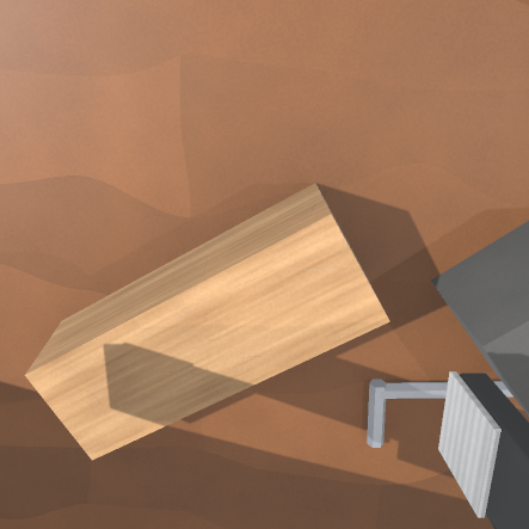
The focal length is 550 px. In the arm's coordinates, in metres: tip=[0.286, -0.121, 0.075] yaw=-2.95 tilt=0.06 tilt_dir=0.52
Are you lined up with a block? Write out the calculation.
Block: pixel (207, 325)
Going straight down, the gripper lands at: (222, 347)
Gap right in the picture ≈ -0.003 m
Gap up in the picture ≈ 0.006 m
Picture right, in the arm's axes = (cos(yaw), sin(yaw)) = (cos(-2.95), sin(-2.95)) = (-0.982, -0.190)
Picture up, in the arm's axes = (-sin(yaw), cos(yaw)) = (0.190, -0.982)
Move = gap right × picture right + gap up × picture up = -0.003 × (-0.982, -0.190) + 0.006 × (0.190, -0.982) = (0.004, -0.005) m
Goal = tip + move = (0.286, -0.121) + (0.004, -0.005) = (0.290, -0.126) m
Length of the move = √(0.004² + (-0.005)²) = 0.006 m
Lined up (within 0.02 m)? 0.006 < 0.02, so yes
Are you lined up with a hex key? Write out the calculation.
Hex key: pixel (400, 392)
Going straight down, the gripper lands at: (222, 347)
Gap right in the picture ≈ 0.055 m
Gap up in the picture ≈ -0.030 m
Picture right, in the arm's axes = (cos(yaw), sin(yaw)) = (cos(-2.95), sin(-2.95)) = (-0.982, -0.190)
Picture up, in the arm's axes = (-sin(yaw), cos(yaw)) = (0.190, -0.982)
Move = gap right × picture right + gap up × picture up = 0.055 × (-0.982, -0.190) + (-0.030) × (0.190, -0.982) = (-0.060, 0.019) m
Goal = tip + move = (0.286, -0.121) + (-0.060, 0.019) = (0.226, -0.102) m
Length of the move = √((-0.060)² + 0.019²) = 0.063 m
Lined up (within 0.02 m)? 0.063 ≥ 0.02, so no
